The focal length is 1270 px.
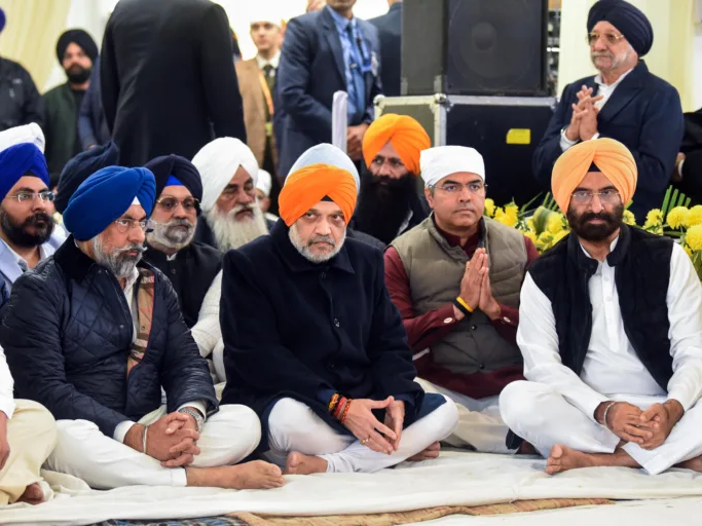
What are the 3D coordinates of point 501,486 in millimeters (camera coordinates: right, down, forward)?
(477, 710, 4046)

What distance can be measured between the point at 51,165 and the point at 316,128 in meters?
2.17

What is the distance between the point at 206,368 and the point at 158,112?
6.60 feet

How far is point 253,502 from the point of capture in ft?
12.4

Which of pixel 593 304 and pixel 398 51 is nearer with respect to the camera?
pixel 593 304

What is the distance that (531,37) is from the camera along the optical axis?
6389 millimetres

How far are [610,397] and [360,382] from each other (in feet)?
2.92

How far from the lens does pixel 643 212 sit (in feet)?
19.1

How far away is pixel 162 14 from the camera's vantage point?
19.5 feet

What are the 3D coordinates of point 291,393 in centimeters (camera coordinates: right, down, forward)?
(-20, 45, 437)

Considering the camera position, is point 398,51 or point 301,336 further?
point 398,51

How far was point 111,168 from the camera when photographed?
4.36 metres

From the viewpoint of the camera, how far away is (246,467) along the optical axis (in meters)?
4.06

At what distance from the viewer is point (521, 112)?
6.42 m

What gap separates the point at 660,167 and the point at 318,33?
2269 mm

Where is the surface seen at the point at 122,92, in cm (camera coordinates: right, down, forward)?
(-110, -82, 613)

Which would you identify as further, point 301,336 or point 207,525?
point 301,336

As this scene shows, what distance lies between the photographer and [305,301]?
452 cm

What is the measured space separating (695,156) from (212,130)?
231 cm

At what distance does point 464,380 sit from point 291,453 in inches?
37.8

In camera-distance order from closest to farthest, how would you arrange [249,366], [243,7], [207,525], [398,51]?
[207,525], [249,366], [398,51], [243,7]

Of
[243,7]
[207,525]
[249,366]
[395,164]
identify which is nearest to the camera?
[207,525]

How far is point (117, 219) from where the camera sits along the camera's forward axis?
14.0 feet
